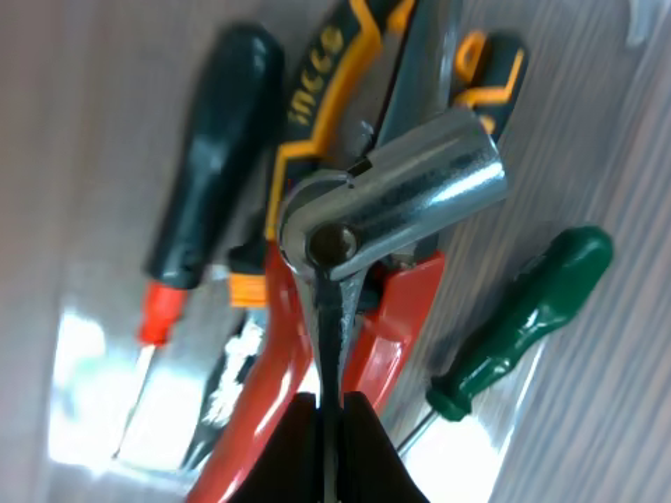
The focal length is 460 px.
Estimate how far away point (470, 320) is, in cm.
15.4
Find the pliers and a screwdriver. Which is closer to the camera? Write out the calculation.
Pliers: pixel (347, 42), depth ~ 11.2 cm
Screwdriver: pixel (548, 291), depth ~ 13.4 cm
Compare the depths: 11.2 < 13.4
Answer: pliers
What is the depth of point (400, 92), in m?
0.112
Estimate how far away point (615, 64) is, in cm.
13.5
